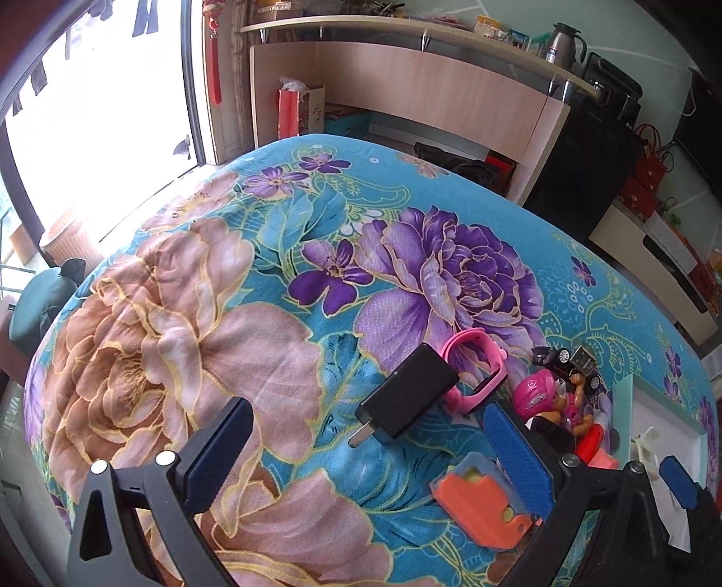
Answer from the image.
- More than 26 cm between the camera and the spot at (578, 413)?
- No
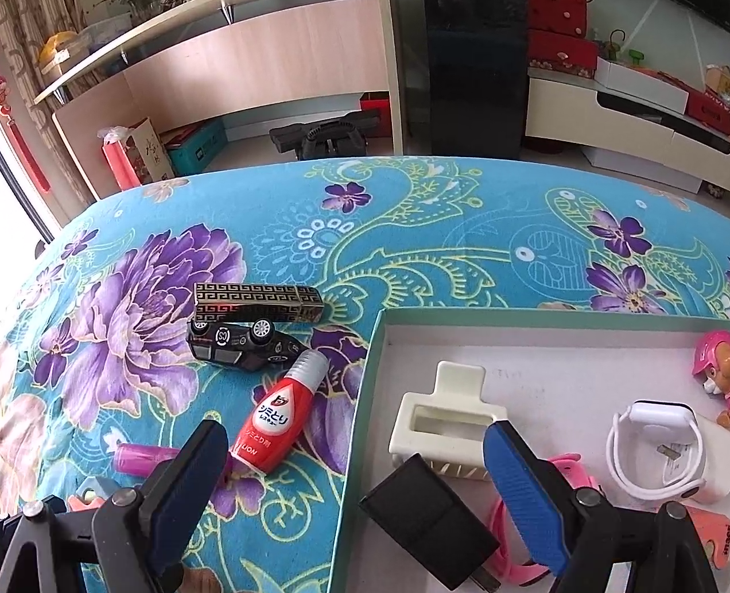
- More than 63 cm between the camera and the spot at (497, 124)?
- Yes
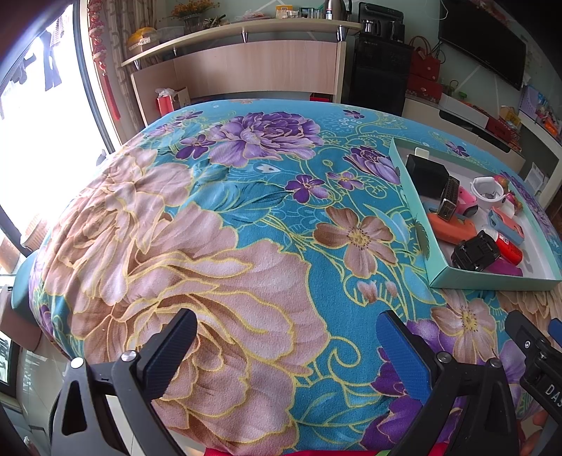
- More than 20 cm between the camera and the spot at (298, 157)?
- Yes
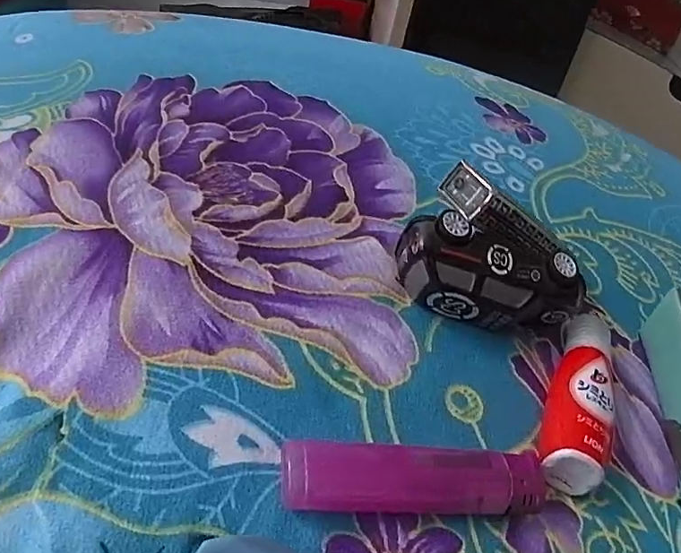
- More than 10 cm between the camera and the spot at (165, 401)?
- Yes
